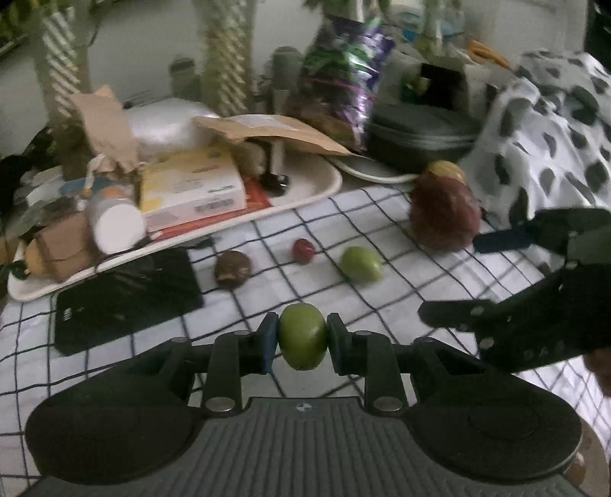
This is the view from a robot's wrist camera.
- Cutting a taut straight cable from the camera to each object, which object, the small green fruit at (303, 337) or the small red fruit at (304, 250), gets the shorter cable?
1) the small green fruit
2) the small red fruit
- 1)
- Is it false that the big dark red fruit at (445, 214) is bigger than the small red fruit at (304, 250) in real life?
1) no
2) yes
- 1)
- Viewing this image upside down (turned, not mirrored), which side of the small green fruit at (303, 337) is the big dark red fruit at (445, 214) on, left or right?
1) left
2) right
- 1)
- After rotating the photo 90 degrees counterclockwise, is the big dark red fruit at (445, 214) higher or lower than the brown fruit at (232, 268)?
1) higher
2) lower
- 1)
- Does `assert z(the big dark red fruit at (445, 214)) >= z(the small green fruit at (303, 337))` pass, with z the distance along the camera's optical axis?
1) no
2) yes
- 2)
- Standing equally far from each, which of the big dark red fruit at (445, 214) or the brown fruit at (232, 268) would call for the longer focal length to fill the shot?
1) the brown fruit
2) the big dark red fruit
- 1)
